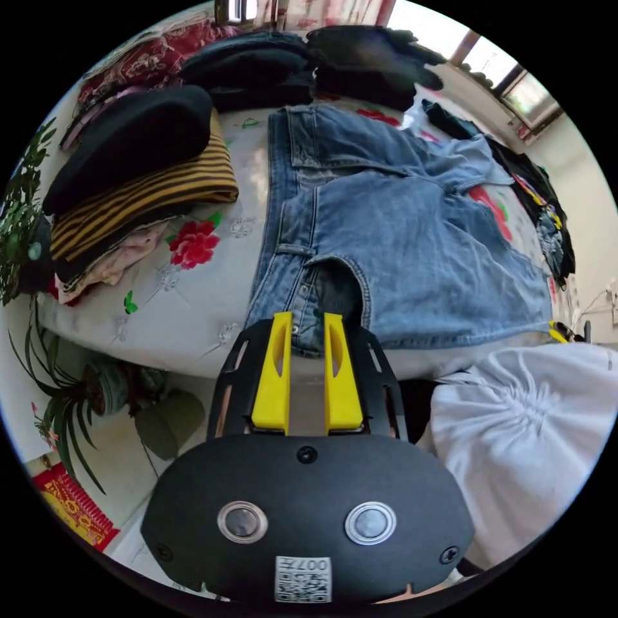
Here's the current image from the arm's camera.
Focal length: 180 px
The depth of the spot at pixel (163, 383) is 85 centimeters.
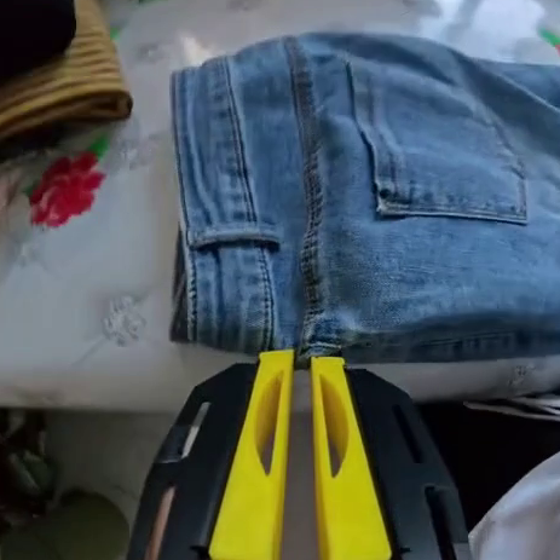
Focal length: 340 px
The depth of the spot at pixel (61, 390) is 21 centimeters.
